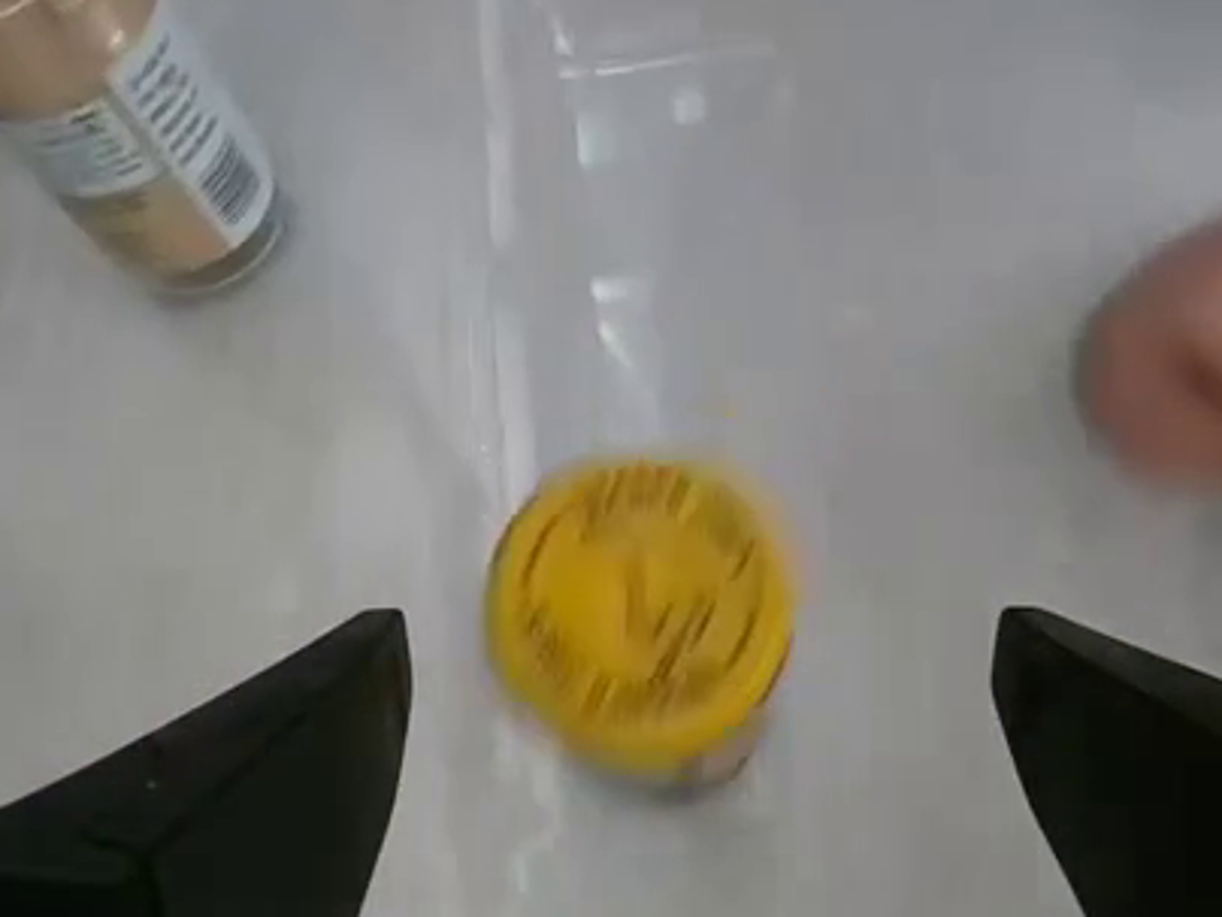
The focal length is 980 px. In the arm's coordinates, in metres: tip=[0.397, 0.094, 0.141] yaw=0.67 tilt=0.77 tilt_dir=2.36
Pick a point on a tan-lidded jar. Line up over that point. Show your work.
Tan-lidded jar: pixel (74, 86)
Where the gripper would land: (724, 705)
Error right in the image ≈ -0.148 m
Error up in the image ≈ 0.149 m
Image right, in the arm's axes = (cos(yaw), sin(yaw)) = (cos(0.67), sin(0.67)) = (0.784, 0.621)
Image up, in the arm's axes = (-sin(yaw), cos(yaw)) = (-0.621, 0.784)
Move = error right × image right + error up × image up = -0.148 × (0.784, 0.621) + 0.149 × (-0.621, 0.784) = (-0.209, 0.025) m
New position = tip + move = (0.397, 0.094) + (-0.209, 0.025) = (0.188, 0.119) m
Distance to move = √((-0.209)² + 0.025²) = 0.210 m
Already lined up (within 0.02 m)? 0.210 ≥ 0.02, so no
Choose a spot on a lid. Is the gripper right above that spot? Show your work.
Lid: pixel (639, 606)
Where the gripper would land: (724, 705)
Error right in the image ≈ -0.012 m
Error up in the image ≈ 0.015 m
Image right, in the arm's axes = (cos(yaw), sin(yaw)) = (cos(0.67), sin(0.67)) = (0.784, 0.621)
Image up, in the arm's axes = (-sin(yaw), cos(yaw)) = (-0.621, 0.784)
Move = error right × image right + error up × image up = -0.012 × (0.784, 0.621) + 0.015 × (-0.621, 0.784) = (-0.019, 0.004) m
New position = tip + move = (0.397, 0.094) + (-0.019, 0.004) = (0.378, 0.098) m
Distance to move = √((-0.019)² + 0.004²) = 0.019 m
Lined up (within 0.02 m)? 0.019 < 0.02, so yes
